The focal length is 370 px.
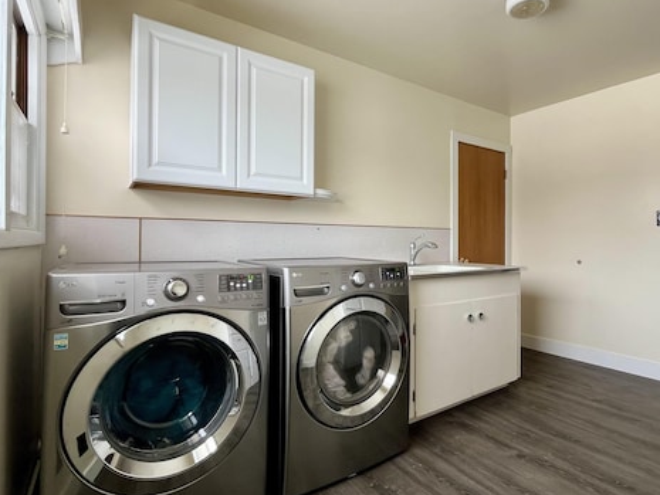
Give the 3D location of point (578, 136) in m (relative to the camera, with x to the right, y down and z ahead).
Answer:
(2.28, -1.01, 3.13)

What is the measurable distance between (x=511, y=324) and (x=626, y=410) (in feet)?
2.86

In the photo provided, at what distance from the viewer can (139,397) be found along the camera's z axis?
4.67 feet

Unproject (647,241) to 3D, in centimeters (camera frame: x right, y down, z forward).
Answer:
(256, -4, 269)

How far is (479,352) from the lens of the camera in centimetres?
230

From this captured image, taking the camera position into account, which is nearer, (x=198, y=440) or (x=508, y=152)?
(x=198, y=440)

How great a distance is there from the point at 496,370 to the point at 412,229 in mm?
1224

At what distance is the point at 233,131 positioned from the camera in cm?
195

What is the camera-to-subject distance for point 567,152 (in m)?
3.22

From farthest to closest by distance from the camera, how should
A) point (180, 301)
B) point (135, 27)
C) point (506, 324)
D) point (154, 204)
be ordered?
point (506, 324) > point (154, 204) > point (135, 27) > point (180, 301)

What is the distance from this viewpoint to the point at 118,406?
1.37 meters

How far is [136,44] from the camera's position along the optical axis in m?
1.74

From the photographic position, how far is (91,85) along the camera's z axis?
1.92 metres

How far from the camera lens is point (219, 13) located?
2.20 metres

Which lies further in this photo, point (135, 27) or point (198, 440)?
point (135, 27)

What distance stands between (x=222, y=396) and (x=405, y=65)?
96.4 inches

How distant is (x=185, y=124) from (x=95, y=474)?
1.40 m

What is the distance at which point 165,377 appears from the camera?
146cm

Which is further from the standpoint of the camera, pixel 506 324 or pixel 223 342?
pixel 506 324

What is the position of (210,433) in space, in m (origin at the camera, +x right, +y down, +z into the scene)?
(-0.42, 0.68, 1.46)

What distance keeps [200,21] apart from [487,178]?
269 cm

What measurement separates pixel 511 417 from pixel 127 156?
2625 mm

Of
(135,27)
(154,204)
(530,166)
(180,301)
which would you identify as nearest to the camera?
(180,301)
